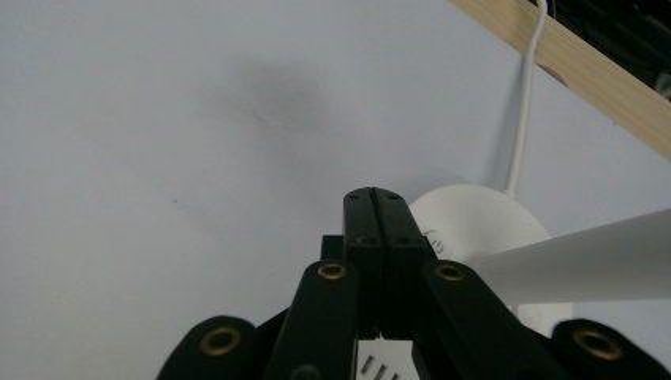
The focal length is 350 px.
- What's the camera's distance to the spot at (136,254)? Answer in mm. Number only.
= 166
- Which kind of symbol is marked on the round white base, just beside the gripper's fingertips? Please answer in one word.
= Power
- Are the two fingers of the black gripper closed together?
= Yes, the two gripper fingers are closed together.
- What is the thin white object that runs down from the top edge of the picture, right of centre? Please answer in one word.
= Cable
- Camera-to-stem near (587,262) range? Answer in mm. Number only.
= 107
